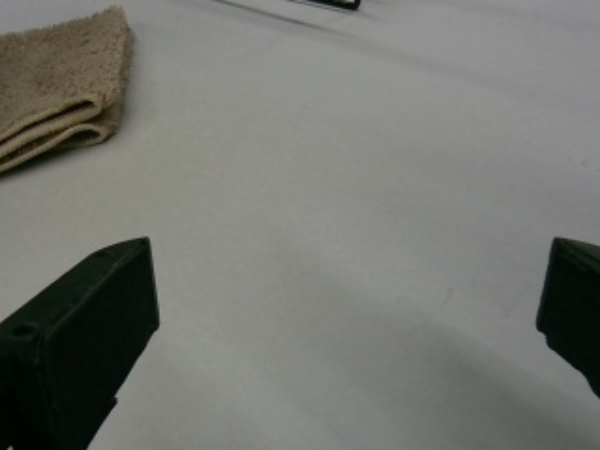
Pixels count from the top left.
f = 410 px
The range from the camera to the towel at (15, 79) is 26.7 cm.
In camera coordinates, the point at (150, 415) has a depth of 13.7 cm.
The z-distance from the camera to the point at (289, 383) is 13.4 cm.
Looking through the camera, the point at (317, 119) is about 20.7 cm away.
